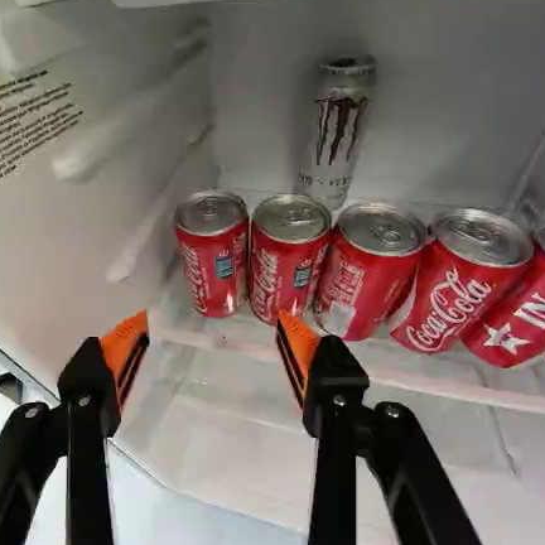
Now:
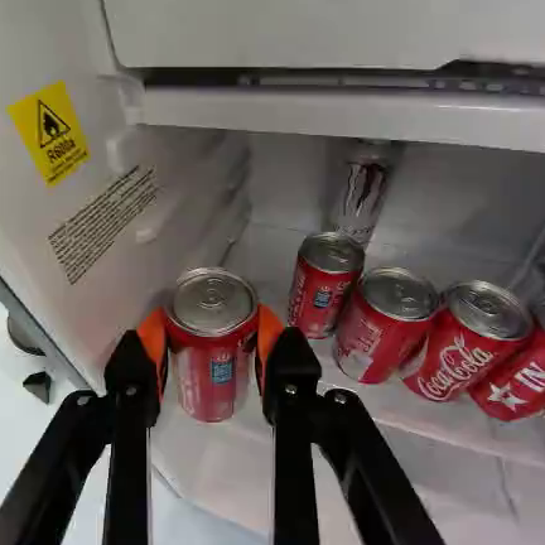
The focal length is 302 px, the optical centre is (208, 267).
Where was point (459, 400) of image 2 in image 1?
[453, 350]
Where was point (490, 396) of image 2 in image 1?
[487, 341]
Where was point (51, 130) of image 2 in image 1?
out of view
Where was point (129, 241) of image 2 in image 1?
[44, 173]
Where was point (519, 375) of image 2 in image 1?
[519, 311]
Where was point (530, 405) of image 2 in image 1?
[533, 346]
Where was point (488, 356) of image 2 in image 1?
[486, 289]
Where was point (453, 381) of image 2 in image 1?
[446, 326]
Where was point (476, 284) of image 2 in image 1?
[466, 214]
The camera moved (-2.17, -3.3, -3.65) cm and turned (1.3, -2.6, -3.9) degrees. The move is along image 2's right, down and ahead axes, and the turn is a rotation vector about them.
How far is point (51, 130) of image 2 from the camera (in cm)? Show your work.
Match in image 1: out of view, so can't triangulate
Estimated depth ≈ 12.2 cm
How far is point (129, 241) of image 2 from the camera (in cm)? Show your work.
Match in image 1: (44, 173)
Lens distortion: small
With the camera's turn undone = (44, 173) rotated by (-1.3, 2.6, 3.9) degrees = (69, 172)
Disparity in y = 172 - 241 = -69 px
Pixels from centre = 172 - 267 = -95 px
Depth = (focal length * move down - pixels from centre * move ahead) / disparity = (302 * (-3.3) - (-95) * (-3.65)) / (-69) = (-996.6 - 346.75) / (-69) = -1343.35 / (-69) = 19.5 cm
